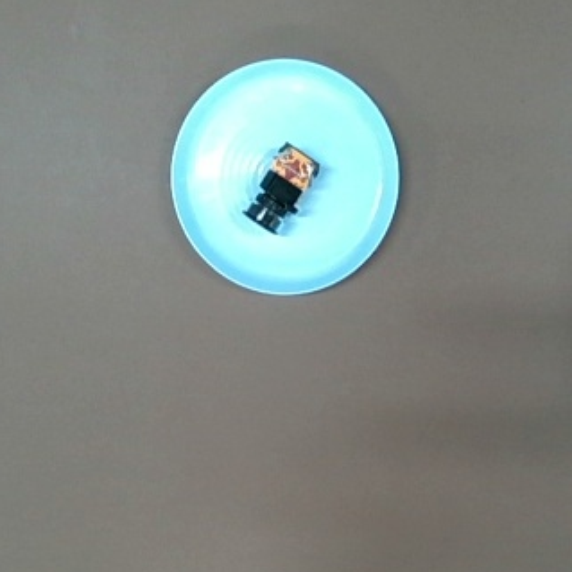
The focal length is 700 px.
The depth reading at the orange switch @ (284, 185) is 556 millimetres.
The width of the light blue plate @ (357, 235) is 189 millimetres.
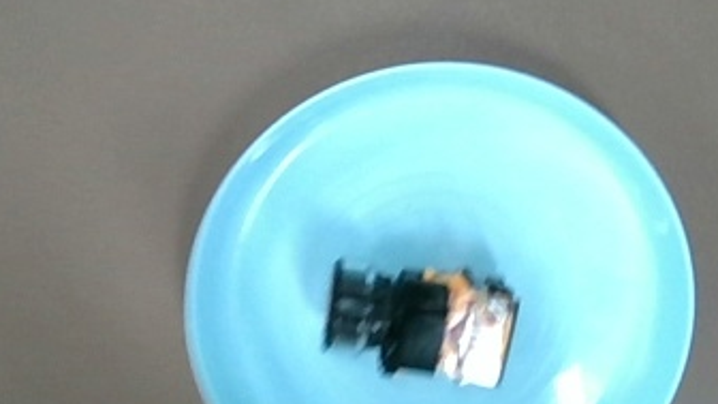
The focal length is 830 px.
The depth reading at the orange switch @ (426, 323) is 299 millimetres.
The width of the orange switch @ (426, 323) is 37 millimetres.
